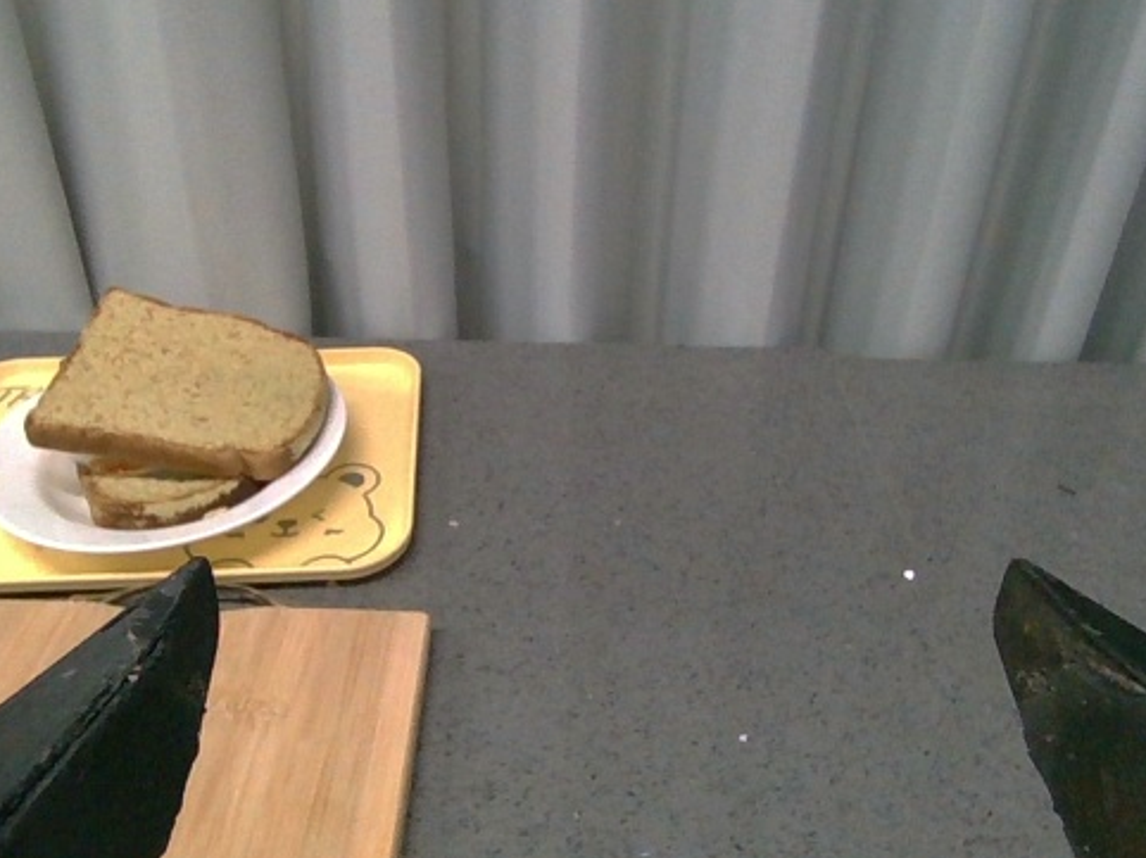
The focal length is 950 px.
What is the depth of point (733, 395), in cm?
64.8
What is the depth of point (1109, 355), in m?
0.721
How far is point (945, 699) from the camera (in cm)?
42.2
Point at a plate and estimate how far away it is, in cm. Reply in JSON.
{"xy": [24, 486], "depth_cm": 51.3}
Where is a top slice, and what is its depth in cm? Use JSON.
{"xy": [172, 386], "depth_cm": 50.7}
